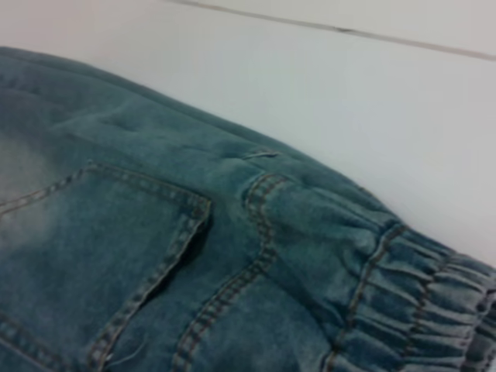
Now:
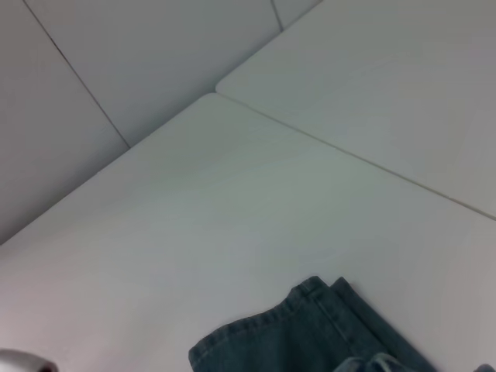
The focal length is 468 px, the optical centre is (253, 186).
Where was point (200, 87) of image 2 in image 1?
out of view
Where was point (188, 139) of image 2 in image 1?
out of view
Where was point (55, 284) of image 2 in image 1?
out of view
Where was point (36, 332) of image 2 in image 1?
out of view
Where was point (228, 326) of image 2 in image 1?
out of view
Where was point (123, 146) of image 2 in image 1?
out of view
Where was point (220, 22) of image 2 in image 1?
out of view
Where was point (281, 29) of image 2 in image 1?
out of view
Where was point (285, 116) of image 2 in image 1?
out of view
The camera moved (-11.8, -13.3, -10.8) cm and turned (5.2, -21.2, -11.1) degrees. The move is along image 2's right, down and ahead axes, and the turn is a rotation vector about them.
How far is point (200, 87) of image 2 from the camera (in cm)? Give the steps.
Same point in image 1: out of view, so can't triangulate
Estimated depth ≈ 93.9 cm
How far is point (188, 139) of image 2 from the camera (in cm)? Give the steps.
Same point in image 1: out of view, so can't triangulate
Estimated depth ≈ 83.2 cm
